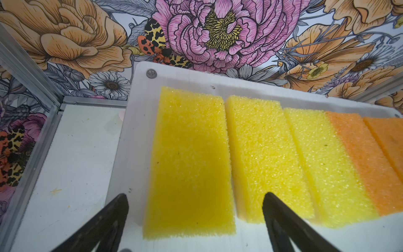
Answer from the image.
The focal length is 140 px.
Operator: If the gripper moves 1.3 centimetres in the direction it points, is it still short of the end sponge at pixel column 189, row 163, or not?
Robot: Yes.
